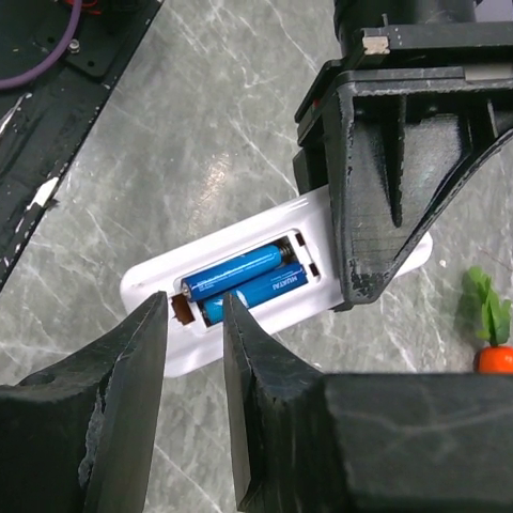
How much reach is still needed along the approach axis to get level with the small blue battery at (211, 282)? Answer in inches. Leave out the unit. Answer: 0.6
